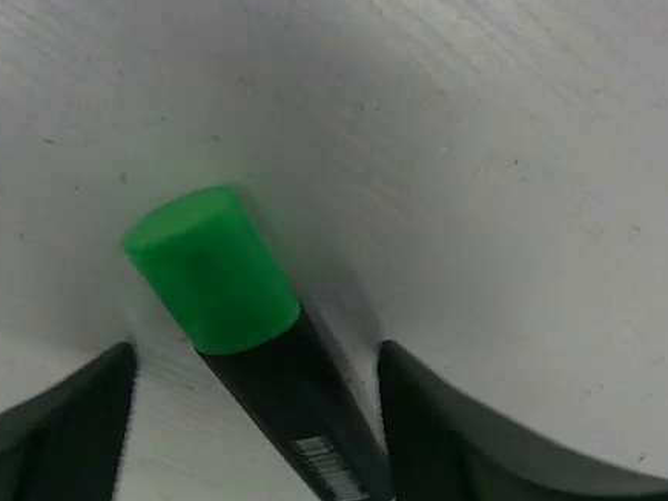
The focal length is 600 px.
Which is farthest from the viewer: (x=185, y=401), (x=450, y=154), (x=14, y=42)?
(x=185, y=401)

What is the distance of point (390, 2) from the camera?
111 mm

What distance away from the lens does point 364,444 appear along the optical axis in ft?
0.489

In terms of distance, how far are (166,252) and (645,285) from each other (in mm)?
113

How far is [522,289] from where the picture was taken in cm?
14.7

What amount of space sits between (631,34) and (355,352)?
89 millimetres

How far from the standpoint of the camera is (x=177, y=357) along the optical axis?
0.146 metres

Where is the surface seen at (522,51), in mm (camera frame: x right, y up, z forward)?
(35, 37, 118)

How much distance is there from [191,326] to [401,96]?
6.4 cm

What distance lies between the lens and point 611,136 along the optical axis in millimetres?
129

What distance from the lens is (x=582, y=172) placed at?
133 mm

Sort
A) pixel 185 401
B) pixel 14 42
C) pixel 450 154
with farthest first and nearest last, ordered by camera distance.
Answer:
1. pixel 185 401
2. pixel 450 154
3. pixel 14 42

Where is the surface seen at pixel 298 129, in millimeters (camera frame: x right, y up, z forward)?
(-7, 24, 121)

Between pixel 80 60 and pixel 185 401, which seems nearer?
pixel 80 60

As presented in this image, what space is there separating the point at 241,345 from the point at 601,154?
8.5cm

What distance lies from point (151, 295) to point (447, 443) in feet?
0.258

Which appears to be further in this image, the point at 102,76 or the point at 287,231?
the point at 287,231

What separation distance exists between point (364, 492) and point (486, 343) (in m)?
0.051

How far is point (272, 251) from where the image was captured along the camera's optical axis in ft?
0.440

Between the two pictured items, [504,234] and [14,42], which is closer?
[14,42]

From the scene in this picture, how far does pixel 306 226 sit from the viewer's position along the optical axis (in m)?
0.132

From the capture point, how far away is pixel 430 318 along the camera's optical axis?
0.487 ft

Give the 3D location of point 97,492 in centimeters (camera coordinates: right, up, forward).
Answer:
(-4.6, -4.7, 11.1)
